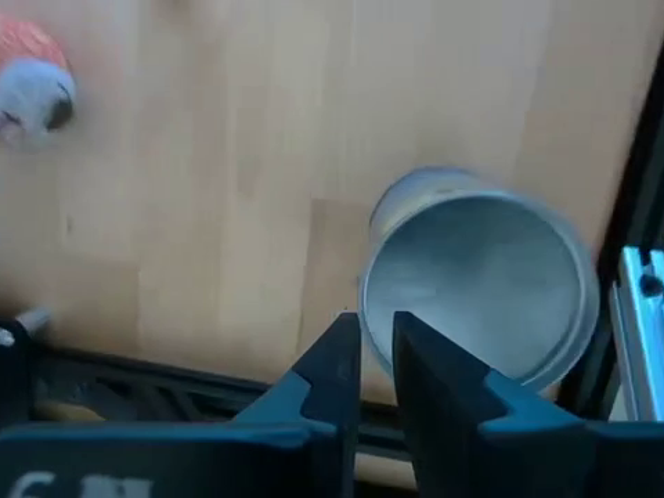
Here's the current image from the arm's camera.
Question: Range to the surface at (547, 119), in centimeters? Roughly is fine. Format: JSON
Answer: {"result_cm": 21}

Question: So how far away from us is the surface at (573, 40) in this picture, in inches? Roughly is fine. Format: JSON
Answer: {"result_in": 8}

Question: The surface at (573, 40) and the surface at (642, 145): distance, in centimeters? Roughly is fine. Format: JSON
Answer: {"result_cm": 6}

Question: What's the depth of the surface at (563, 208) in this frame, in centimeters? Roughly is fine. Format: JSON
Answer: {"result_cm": 22}

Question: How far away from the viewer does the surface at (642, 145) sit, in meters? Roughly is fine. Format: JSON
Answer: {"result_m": 0.20}

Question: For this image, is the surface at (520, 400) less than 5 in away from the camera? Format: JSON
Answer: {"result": true}

